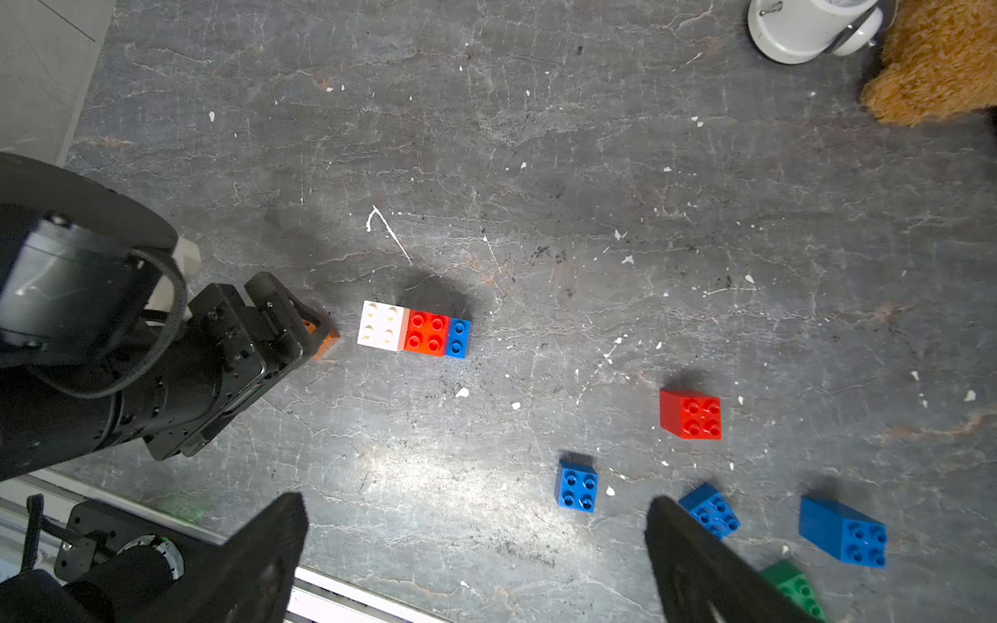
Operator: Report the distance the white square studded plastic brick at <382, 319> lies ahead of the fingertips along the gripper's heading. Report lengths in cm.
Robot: 17 centimetres.
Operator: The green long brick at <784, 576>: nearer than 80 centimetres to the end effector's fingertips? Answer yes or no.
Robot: Yes.
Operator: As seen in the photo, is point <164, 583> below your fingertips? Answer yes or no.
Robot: Yes.
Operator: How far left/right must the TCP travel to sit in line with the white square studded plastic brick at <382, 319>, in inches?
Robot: 3 inches to the left.
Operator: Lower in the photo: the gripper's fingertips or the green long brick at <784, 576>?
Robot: The green long brick at <784, 576>.
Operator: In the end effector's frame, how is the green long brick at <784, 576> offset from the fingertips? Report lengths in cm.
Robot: 26 centimetres to the right, then 24 centimetres down, then 11 centimetres forward.
